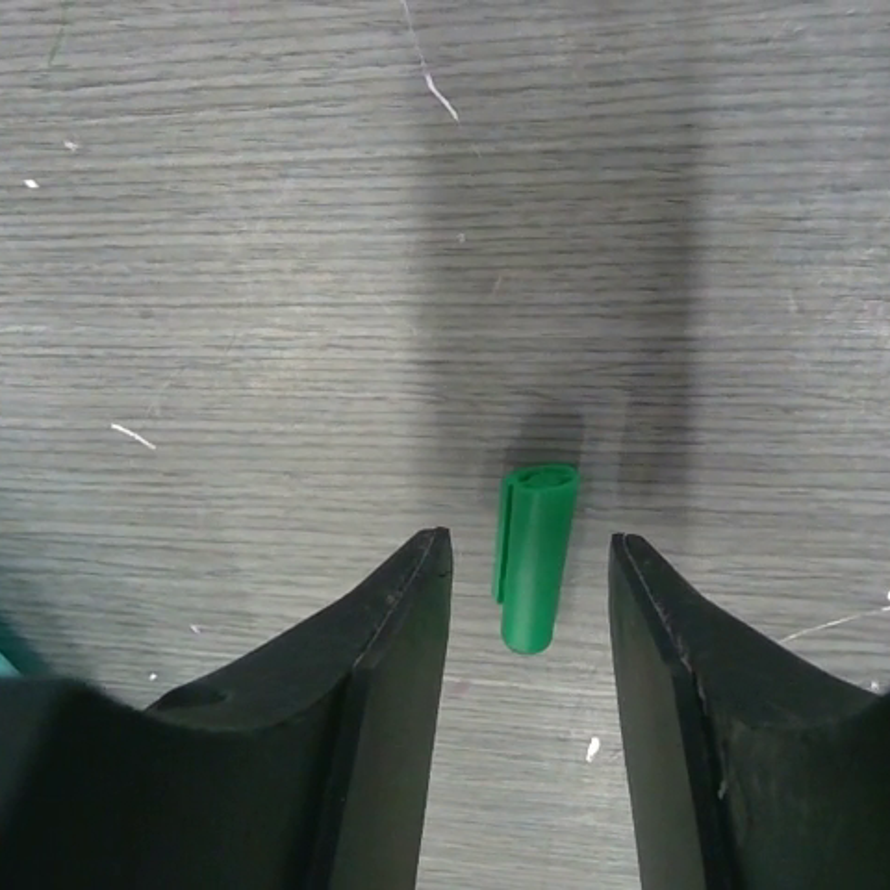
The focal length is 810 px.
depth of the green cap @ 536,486 about 14.8 cm
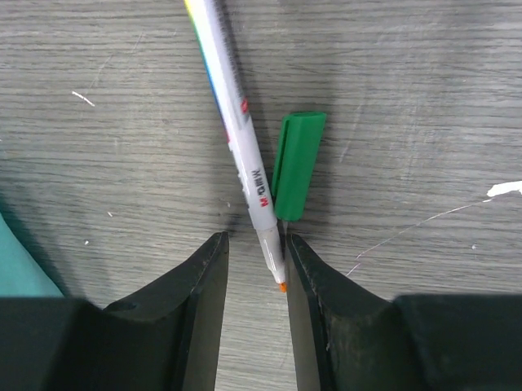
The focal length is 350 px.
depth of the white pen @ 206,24 about 10.7 cm
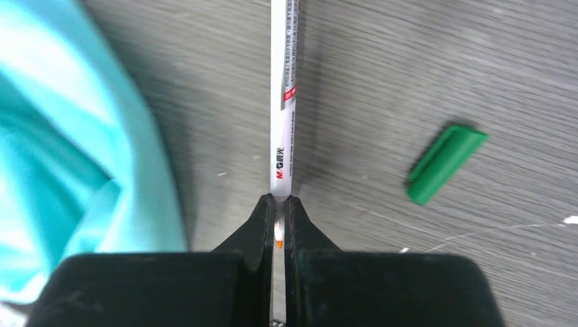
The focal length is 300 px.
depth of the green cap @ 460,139 about 12.4 cm
